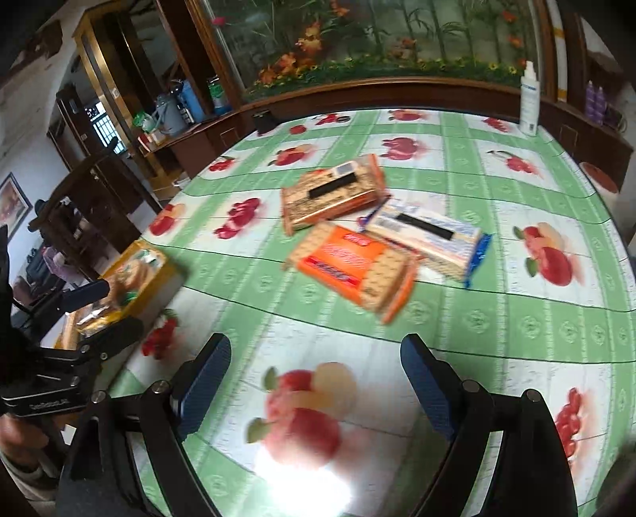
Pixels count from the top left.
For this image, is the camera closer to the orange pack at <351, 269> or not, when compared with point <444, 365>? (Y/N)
N

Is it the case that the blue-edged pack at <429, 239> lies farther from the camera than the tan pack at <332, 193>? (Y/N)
N

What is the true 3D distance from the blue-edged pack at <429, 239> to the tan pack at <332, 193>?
11.5 centimetres

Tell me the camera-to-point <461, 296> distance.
17.5 centimetres

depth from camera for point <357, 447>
12.9 centimetres

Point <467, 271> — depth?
17.1 centimetres

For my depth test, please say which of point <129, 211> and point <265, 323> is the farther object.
Point <129, 211>

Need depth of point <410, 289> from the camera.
19.3 centimetres

